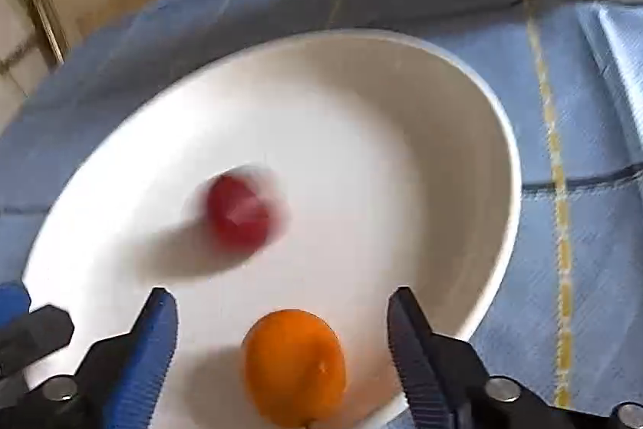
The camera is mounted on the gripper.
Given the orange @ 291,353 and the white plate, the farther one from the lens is the white plate.
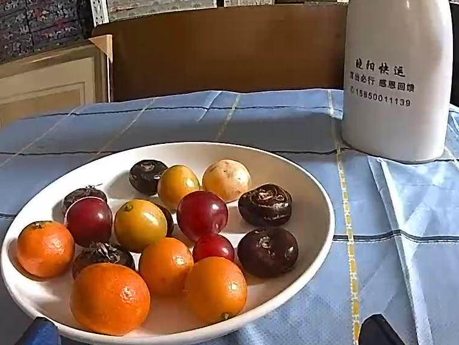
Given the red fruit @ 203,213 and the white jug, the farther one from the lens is the white jug.
